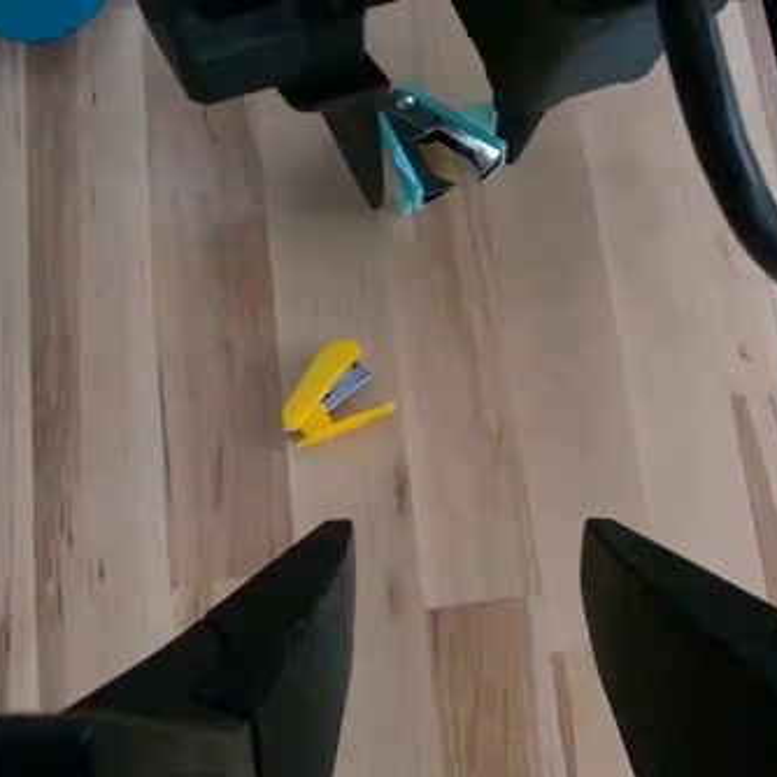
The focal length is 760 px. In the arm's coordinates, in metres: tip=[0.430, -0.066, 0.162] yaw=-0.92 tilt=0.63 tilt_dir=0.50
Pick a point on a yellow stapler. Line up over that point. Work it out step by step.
Yellow stapler: at (333, 380)
Going straight down, the gripper lands at: (386, 594)
Gap right in the image ≈ -0.021 m
Gap up in the image ≈ 0.073 m
Image right, in the arm's axes = (cos(yaw), sin(yaw)) = (cos(-0.92), sin(-0.92)) = (0.606, -0.796)
Image up, in the arm's axes = (-sin(yaw), cos(yaw)) = (0.796, 0.606)
Move = gap right * image right + gap up * image up = -0.021 * (0.606, -0.796) + 0.073 * (0.796, 0.606) = (0.045, 0.061) m
Goal = tip + move = (0.430, -0.066) + (0.045, 0.061) = (0.475, -0.005) m
Distance to move = sqrt(0.045^2 + 0.061^2) = 0.076 m
Lined up already (within 0.02 m)? 0.076 >= 0.02, so no
